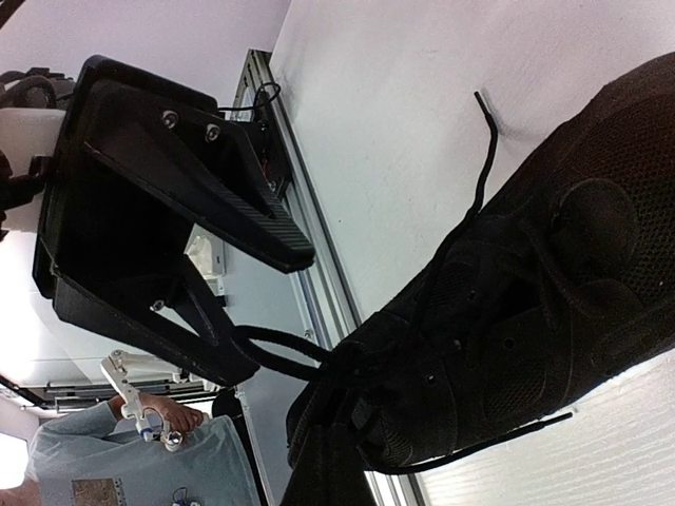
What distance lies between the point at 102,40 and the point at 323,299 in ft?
1.764

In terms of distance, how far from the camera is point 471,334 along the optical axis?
0.113m

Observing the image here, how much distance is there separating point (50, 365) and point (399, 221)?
3264mm

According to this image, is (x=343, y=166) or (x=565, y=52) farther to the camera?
(x=343, y=166)

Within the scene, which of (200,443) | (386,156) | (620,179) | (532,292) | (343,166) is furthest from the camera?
(200,443)

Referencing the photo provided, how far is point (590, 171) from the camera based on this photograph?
0.088m

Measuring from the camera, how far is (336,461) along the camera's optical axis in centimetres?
7.3

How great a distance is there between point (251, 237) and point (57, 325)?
8.109 feet

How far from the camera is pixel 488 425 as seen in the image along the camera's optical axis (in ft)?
0.376

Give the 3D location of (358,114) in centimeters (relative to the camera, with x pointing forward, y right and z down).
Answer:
(32.2, 2.6, -13.0)

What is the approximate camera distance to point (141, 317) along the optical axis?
11.0 cm

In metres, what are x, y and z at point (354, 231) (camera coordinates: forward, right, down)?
(0.338, 0.023, -0.021)

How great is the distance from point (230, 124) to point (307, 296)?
0.295m

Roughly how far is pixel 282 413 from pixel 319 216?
1.048ft

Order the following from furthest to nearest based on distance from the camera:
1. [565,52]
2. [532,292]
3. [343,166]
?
[343,166], [565,52], [532,292]

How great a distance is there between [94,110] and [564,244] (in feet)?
0.495

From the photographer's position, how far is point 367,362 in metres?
0.135

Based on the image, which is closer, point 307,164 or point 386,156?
point 386,156

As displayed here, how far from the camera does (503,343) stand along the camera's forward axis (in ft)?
0.348

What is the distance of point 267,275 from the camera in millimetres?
544

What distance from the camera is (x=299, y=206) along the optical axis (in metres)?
0.428

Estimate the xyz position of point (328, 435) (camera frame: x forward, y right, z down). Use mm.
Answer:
(84, 0, 46)

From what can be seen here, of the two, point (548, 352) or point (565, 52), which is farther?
point (565, 52)
